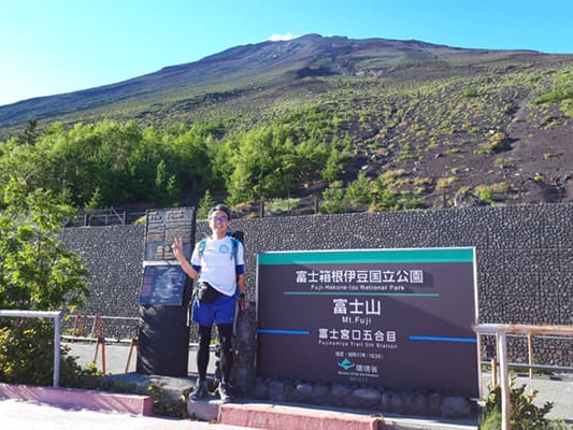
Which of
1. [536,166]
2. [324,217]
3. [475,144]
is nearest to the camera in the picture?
[324,217]

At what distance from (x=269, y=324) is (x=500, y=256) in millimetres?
8209

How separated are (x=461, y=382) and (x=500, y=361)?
1.46ft

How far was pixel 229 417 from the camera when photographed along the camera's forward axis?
12.9ft

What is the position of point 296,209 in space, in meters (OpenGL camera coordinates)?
(0.34, 0.21, -17.54)

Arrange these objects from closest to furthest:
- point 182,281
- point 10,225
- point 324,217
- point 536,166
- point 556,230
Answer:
point 182,281, point 10,225, point 556,230, point 324,217, point 536,166

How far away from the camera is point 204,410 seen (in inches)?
160

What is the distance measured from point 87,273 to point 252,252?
7749 mm

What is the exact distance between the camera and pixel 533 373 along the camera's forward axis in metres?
8.74

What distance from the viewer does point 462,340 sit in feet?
12.5

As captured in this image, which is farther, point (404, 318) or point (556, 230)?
point (556, 230)

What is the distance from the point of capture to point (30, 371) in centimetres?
492

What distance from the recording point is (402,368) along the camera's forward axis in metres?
3.97

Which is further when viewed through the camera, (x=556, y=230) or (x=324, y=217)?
(x=324, y=217)

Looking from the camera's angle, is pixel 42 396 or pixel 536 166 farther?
pixel 536 166

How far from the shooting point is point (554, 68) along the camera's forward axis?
54.6 meters

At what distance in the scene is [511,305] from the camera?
35.0 feet

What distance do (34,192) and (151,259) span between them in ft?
7.32

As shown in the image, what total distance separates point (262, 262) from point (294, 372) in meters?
1.03

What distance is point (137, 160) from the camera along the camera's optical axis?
33888 millimetres

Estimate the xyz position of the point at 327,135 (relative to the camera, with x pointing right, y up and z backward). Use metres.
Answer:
(3.52, 6.80, -42.85)

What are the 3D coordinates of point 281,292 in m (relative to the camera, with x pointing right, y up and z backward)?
(-0.05, -0.71, -4.55)

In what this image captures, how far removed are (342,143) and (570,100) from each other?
17.8 meters
